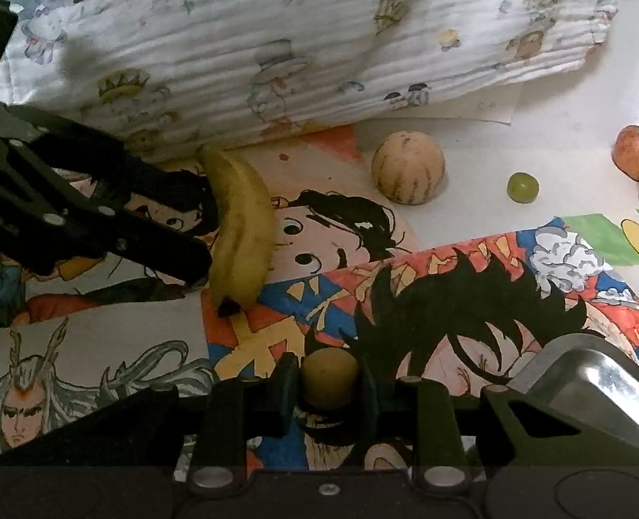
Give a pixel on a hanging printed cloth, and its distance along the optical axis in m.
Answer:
[272, 26], 0.215 m

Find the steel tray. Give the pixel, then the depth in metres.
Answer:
(604, 380), 0.163 metres

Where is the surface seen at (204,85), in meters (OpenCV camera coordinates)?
(-0.076, -0.113, 0.233)

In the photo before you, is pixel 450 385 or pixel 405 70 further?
pixel 405 70

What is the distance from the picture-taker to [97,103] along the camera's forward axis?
21.8 cm

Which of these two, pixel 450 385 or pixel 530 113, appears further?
pixel 530 113

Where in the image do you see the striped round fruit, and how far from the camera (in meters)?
(408, 167), 0.251 meters

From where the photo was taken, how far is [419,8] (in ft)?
0.76

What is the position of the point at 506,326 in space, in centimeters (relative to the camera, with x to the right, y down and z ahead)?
(10.3, 3.6, 19.9)

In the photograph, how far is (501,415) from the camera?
7.1 centimetres

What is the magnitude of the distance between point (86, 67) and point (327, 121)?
0.579 feet

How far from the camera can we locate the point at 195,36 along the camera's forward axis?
208mm

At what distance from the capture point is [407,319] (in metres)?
0.20

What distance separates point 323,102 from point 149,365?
0.678 feet

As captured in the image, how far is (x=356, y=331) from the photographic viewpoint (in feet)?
0.64

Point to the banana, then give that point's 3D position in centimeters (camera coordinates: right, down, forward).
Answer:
[241,232], at (-3.8, -1.3, 19.0)

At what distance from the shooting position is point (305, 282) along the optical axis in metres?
0.22

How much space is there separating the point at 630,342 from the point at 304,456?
0.20 m

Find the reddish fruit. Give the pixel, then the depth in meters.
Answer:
[636,153], 0.311 meters

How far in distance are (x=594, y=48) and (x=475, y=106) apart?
0.14 meters

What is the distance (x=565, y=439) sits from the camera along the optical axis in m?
0.06

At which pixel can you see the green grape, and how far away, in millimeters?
[522,186], 276 millimeters
